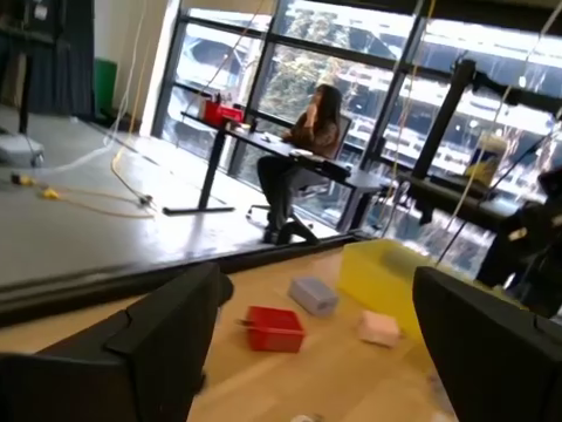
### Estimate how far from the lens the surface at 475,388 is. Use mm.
Roughly 77 millimeters from the viewpoint.

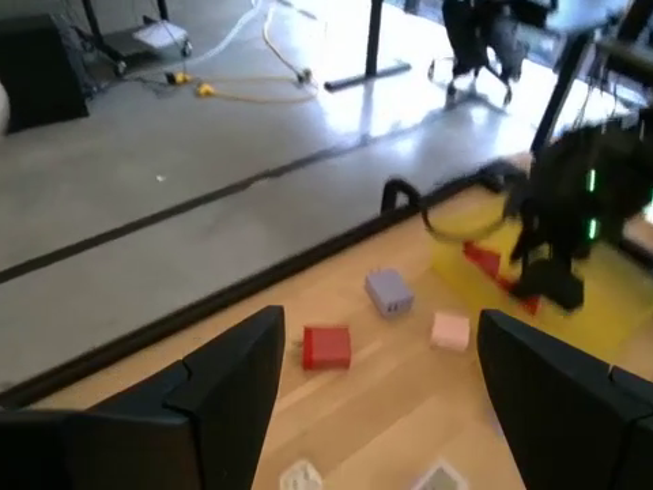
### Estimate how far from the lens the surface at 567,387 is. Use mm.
Roughly 68 millimeters from the viewpoint.

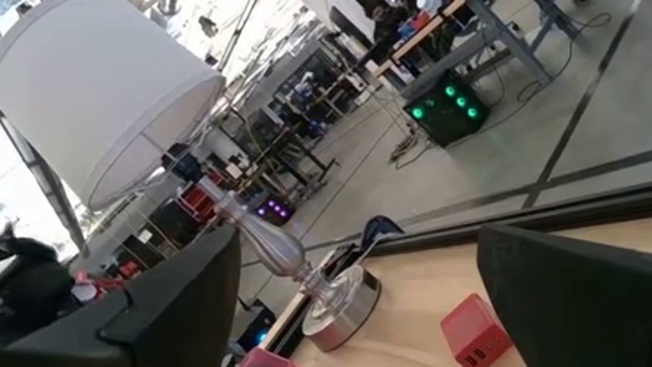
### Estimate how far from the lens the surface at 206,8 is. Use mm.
Roughly 4606 millimeters from the viewpoint.

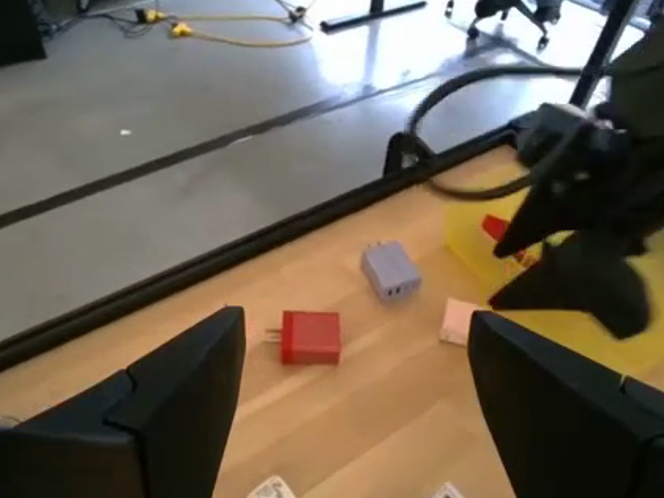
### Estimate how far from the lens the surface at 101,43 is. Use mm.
Roughly 2580 millimeters from the viewpoint.

